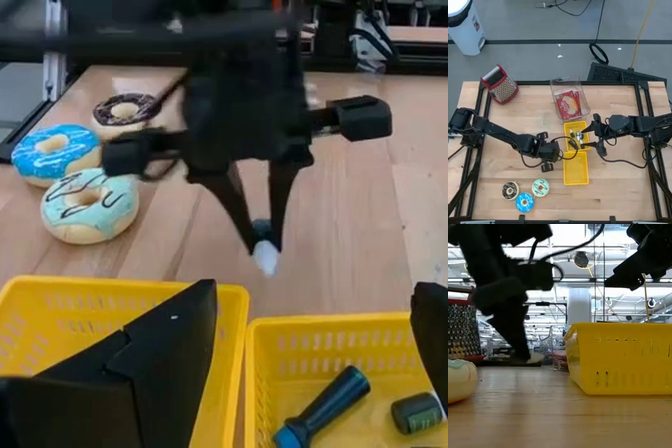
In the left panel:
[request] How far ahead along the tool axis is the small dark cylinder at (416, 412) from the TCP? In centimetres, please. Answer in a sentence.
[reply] The approach-axis offset between the TCP and the small dark cylinder at (416, 412) is 8.1 centimetres.
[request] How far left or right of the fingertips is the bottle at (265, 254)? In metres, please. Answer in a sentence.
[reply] The lateral move that lines the hand up with the bottle at (265, 254) is 0.016 metres left.
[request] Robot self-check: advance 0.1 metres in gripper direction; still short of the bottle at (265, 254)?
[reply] yes
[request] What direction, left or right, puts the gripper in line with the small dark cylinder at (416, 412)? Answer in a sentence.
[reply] In the photo, the small dark cylinder at (416, 412) is found to the right of the gripper.
